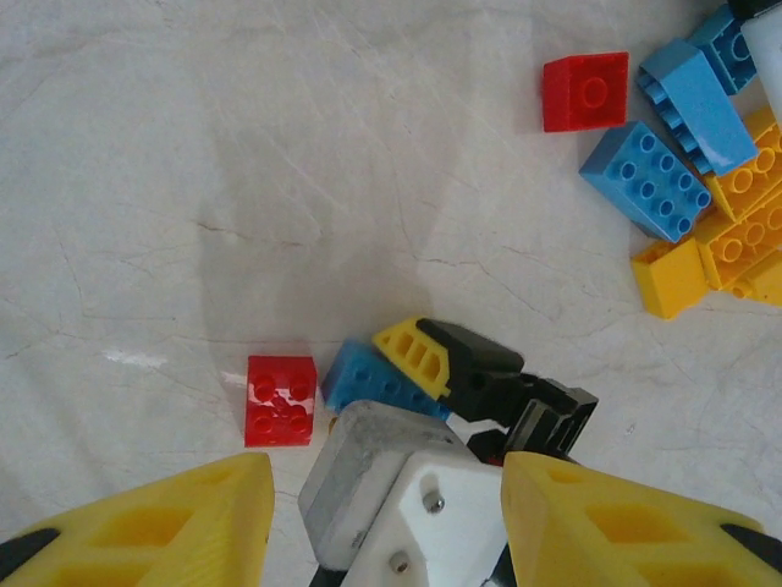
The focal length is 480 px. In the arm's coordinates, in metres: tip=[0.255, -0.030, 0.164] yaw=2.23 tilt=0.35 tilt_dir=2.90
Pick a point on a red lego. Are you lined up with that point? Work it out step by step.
Red lego: at (584, 86)
Spot straight below the gripper: (301, 297)
Error right in the image: about 0.128 m
Error up in the image: about 0.095 m
Image right, in the arm's axes = (cos(yaw), sin(yaw)) = (cos(2.23), sin(2.23)) = (-0.612, 0.790)
Image up, in the arm's axes = (-sin(yaw), cos(yaw)) = (-0.790, -0.612)
Move = error right * image right + error up * image up = 0.128 * (-0.612, 0.790) + 0.095 * (-0.790, -0.612) = (-0.153, 0.043) m
Target = tip + move = (0.255, -0.030) + (-0.153, 0.043) = (0.102, 0.013) m
Length of the move = sqrt((-0.153)^2 + 0.043^2) = 0.159 m
Lined up (within 0.02 m)? 0.159 >= 0.02, so no
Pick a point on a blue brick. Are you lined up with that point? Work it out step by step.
Blue brick: at (631, 165)
Spot straight below the gripper: (301, 297)
Error right in the image: about 0.159 m
Error up in the image: about 0.060 m
Image right, in the arm's axes = (cos(yaw), sin(yaw)) = (cos(2.23), sin(2.23)) = (-0.612, 0.790)
Image up, in the arm's axes = (-sin(yaw), cos(yaw)) = (-0.790, -0.612)
Move = error right * image right + error up * image up = 0.159 * (-0.612, 0.790) + 0.060 * (-0.790, -0.612) = (-0.145, 0.089) m
Target = tip + move = (0.255, -0.030) + (-0.145, 0.089) = (0.110, 0.059) m
Length of the move = sqrt((-0.145)^2 + 0.089^2) = 0.170 m
Lined up (within 0.02 m)? 0.170 >= 0.02, so no
